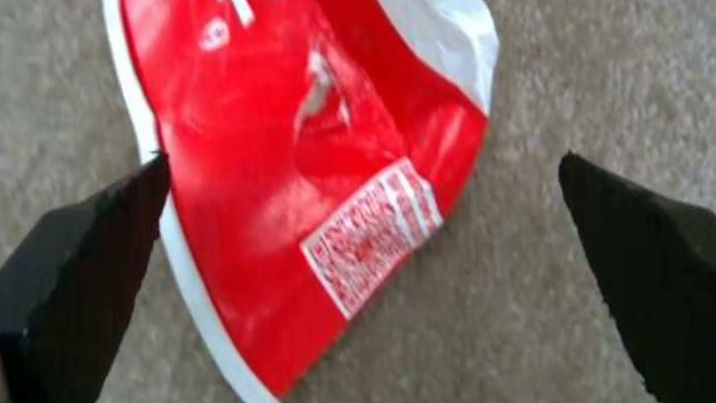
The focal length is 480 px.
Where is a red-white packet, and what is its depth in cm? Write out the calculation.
Location: (305, 52)
Edge pixels: (135, 133), (494, 27)
Span in pixels = sqrt((494 - 135)^2 + (133 - 27)^2) = 374 px
Real span: about 10.9 cm
Depth = focal length * real span / span in pixels = 480 * 10.9 / 374 = 14.0 cm
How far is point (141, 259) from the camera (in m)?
0.110
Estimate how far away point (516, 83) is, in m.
0.181
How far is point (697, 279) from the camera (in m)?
0.081
